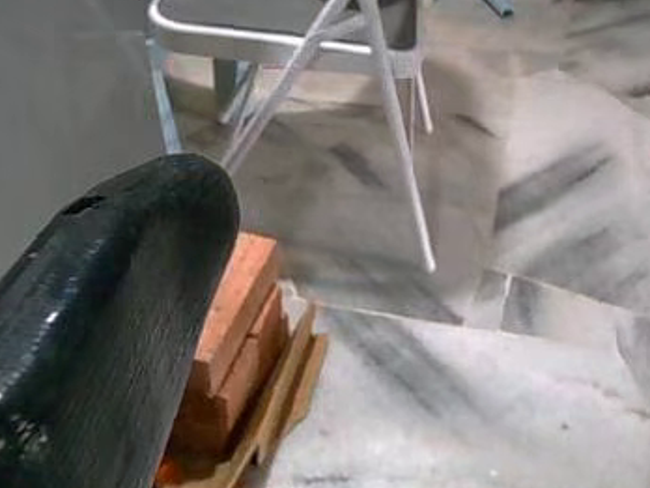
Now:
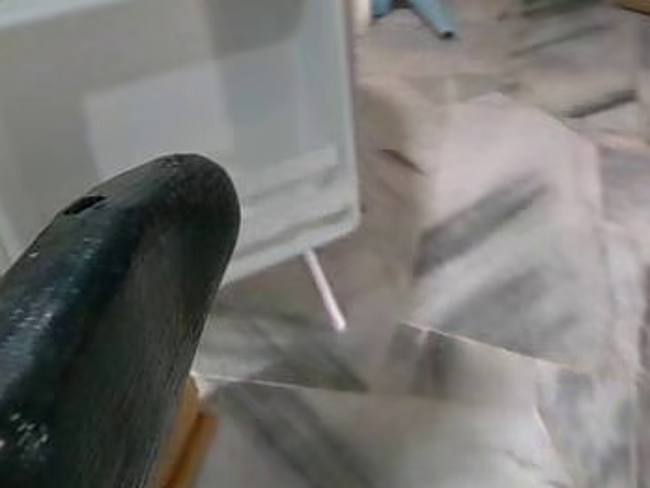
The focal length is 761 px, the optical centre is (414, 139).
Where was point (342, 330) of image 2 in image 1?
[434, 270]
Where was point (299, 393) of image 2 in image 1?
[400, 322]
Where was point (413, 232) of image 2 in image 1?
[491, 189]
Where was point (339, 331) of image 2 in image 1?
[431, 272]
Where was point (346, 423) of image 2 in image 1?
[446, 350]
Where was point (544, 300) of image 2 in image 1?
[617, 255]
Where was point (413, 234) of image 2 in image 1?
[491, 191]
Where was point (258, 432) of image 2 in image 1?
[366, 353]
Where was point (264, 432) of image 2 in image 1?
[372, 354]
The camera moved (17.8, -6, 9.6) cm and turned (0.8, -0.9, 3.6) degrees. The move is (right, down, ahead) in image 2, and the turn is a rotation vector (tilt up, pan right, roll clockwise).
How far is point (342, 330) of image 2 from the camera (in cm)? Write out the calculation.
Same point in image 1: (434, 270)
Lens distortion: small
With the camera's turn undone = (434, 270) rotated by (-0.8, 0.9, -3.6) degrees = (455, 279)
Parallax in x = 455 - 342 = 113 px
Pixels from centre = 455 - 414 = 41 px
Depth = (focal length · move right - pixels from centre · move ahead) / parallax = (761 · 17.8 - 41 · 9.6) / 113 = (13545.8 - 393.6) / 113 = 13152.2 / 113 = 116.4 cm
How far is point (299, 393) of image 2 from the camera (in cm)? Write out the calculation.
Same point in image 1: (400, 322)
Lens distortion: small
With the camera's turn undone = (400, 322) rotated by (-0.8, 0.9, -3.6) degrees = (424, 333)
Parallax in x = 424 - 299 = 125 px
Pixels from centre = 424 - 414 = 10 px
Depth = (focal length · move right - pixels from centre · move ahead) / parallax = (761 · 17.8 - 10 · 9.6) / 125 = (13545.8 - 96) / 125 = 13449.8 / 125 = 107.6 cm
